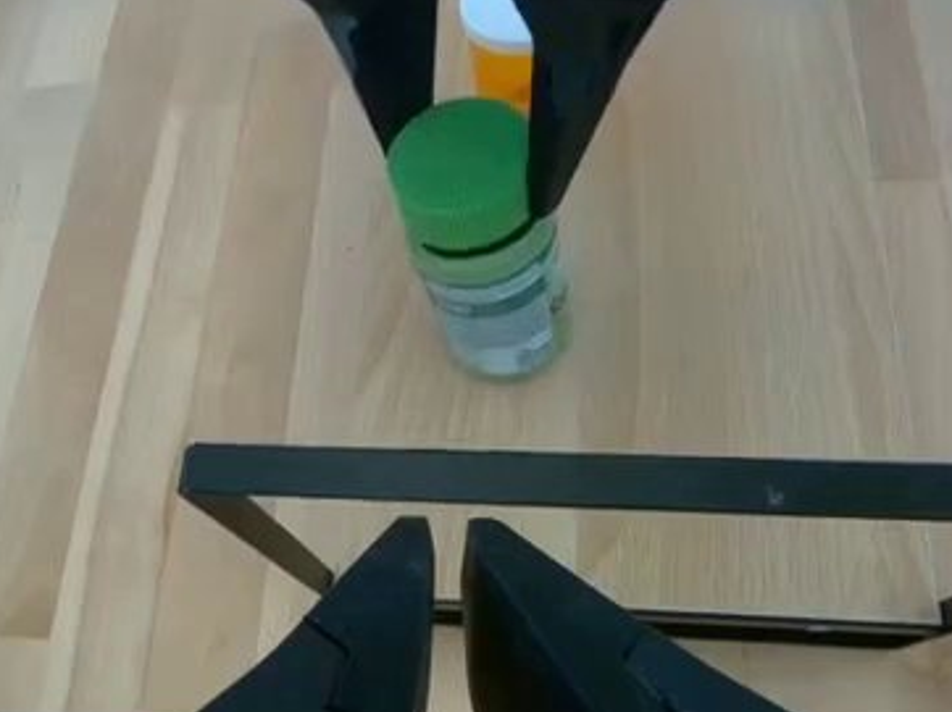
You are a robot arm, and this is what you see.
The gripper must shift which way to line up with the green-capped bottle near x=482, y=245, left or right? Confirmed: right.
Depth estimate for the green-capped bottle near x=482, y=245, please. The green-capped bottle near x=482, y=245 sits about 24.2 cm away.
